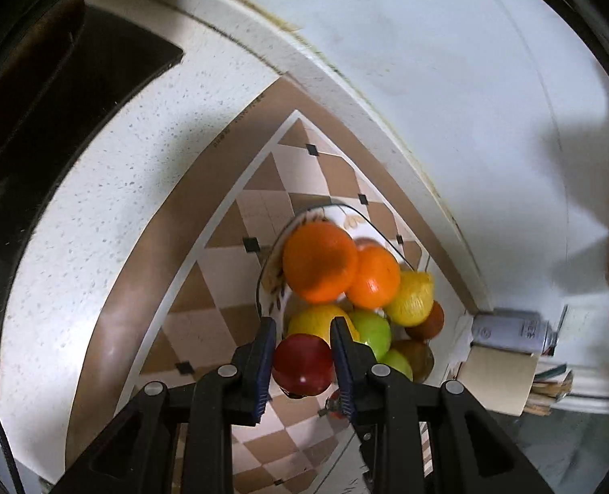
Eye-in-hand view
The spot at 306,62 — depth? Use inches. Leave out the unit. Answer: 8.0
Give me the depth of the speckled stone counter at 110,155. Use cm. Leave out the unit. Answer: 13.8
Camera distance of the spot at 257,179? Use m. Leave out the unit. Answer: 0.208
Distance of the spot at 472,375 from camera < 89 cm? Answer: Yep.
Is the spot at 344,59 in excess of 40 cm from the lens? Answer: Nope.
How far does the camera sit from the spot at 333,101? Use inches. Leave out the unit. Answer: 9.4
